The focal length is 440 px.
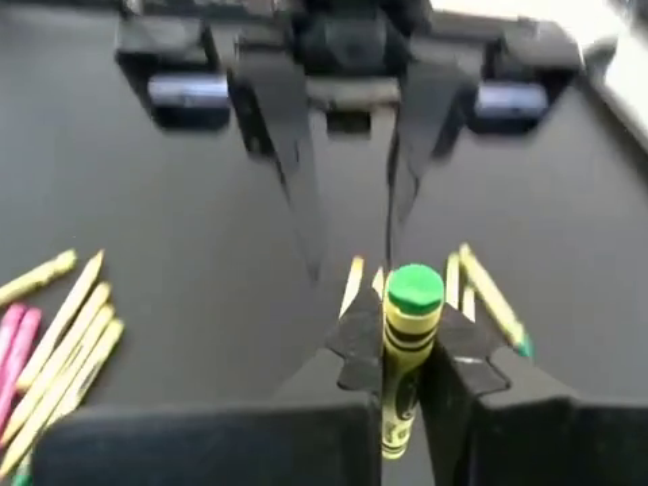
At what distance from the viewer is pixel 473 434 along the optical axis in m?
0.06

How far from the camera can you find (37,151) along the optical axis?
1.226 ft

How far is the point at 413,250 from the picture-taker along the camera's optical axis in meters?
0.34

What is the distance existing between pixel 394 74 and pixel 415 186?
0.05m

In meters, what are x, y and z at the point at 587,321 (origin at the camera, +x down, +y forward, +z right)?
(0.059, 0.314, 0.198)

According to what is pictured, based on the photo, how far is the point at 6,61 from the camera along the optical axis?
17.70 inches

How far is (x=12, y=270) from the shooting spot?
0.990ft

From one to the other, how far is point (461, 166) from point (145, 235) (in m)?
0.28

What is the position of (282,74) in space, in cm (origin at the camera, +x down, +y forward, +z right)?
(-6.3, 16.4, -1.5)

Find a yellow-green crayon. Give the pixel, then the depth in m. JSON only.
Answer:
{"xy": [412, 313], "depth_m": 0.077}

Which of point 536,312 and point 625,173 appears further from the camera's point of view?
point 625,173

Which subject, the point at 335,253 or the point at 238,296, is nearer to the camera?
the point at 238,296

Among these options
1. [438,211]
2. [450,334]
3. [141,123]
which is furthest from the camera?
[141,123]

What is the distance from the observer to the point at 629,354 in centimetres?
29.9

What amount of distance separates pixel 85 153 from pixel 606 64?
613 mm

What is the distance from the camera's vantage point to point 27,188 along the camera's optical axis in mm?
349

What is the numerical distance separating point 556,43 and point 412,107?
0.07 metres

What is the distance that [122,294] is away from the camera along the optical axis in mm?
297
